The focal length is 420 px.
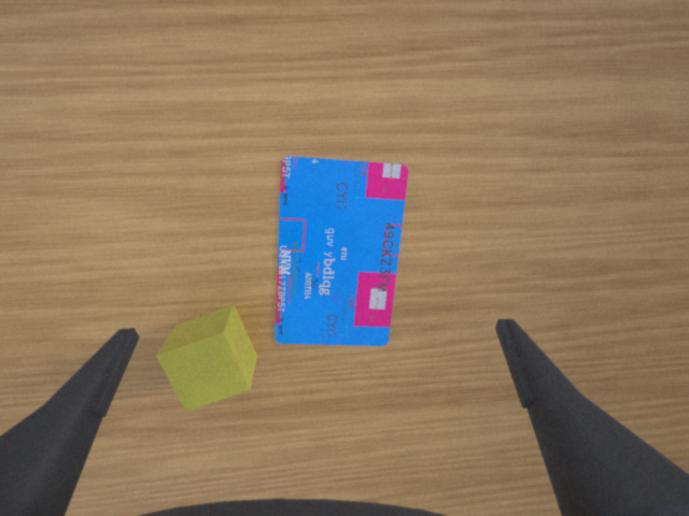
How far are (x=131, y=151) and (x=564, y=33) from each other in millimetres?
180

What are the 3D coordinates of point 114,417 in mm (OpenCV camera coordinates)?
(-110, 76, 203)

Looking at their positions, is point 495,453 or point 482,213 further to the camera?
point 495,453

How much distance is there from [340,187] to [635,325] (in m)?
0.166

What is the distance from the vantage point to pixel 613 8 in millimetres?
171

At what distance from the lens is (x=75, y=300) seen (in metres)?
0.185

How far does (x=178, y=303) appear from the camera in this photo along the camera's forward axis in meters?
0.189

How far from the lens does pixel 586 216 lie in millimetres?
196

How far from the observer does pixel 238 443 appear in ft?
0.700

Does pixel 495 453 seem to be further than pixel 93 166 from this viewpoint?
Yes

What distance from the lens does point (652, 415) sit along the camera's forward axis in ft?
0.765

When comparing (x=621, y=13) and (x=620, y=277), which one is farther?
(x=620, y=277)

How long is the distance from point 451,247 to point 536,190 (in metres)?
0.045

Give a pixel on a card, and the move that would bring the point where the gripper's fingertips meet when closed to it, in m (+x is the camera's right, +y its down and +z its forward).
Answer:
(338, 251), offset (0.005, -0.023, 0.070)

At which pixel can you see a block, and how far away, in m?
(209,358), 0.168 m

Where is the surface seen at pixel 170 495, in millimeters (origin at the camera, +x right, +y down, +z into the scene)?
(-90, 122, 219)

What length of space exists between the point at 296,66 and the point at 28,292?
14.8 centimetres

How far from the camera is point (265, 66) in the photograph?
165 mm

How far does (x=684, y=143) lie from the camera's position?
0.190m
